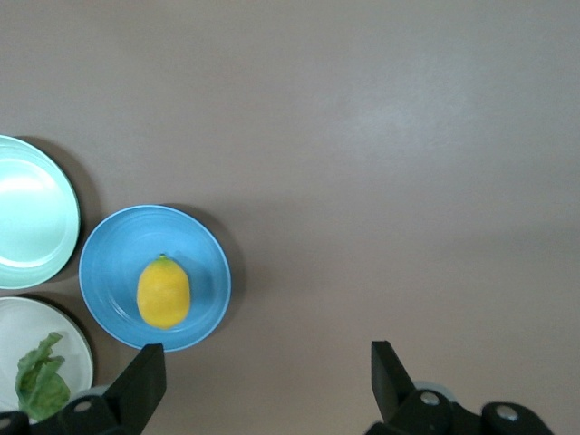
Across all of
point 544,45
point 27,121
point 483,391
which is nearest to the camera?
point 544,45

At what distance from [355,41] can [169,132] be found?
0.840 feet

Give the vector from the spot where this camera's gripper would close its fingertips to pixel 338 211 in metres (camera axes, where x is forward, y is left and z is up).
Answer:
(0.289, -0.070, 0.069)

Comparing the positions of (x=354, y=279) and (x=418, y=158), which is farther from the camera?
(x=354, y=279)

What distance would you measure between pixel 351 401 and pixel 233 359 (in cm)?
17.8

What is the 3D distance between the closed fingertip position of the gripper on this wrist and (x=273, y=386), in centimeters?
37.8

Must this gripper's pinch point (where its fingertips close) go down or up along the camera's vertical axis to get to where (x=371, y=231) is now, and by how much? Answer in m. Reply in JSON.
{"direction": "up", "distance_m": 0.043}

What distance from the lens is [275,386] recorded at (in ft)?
1.629

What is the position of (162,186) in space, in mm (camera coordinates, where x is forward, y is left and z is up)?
(456, 169, 43)

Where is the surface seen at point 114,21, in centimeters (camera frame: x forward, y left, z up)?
(42.5, 21.7, 24.2)

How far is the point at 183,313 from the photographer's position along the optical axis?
0.432 m

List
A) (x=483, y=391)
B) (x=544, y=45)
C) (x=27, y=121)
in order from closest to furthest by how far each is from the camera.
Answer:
1. (x=544, y=45)
2. (x=27, y=121)
3. (x=483, y=391)

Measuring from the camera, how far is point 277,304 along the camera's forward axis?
1.564ft

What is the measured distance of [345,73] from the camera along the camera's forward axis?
1.395 ft

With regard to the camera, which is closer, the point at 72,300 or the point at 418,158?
the point at 418,158

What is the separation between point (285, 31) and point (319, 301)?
1.130ft

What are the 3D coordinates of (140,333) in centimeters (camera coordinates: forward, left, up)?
(47.4, 20.7, -15.5)

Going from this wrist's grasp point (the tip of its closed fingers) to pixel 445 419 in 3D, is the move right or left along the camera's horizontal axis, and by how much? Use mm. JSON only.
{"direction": "right", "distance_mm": 53}

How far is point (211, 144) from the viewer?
44.5 centimetres

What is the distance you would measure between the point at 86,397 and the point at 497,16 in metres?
0.519

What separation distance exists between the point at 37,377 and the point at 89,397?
0.490 m

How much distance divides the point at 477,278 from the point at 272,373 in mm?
308

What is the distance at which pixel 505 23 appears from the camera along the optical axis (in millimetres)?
409

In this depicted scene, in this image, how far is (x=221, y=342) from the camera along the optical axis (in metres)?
0.489

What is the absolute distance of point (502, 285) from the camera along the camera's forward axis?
1.510ft

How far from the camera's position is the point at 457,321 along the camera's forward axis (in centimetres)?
47.0

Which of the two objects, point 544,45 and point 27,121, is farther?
point 27,121
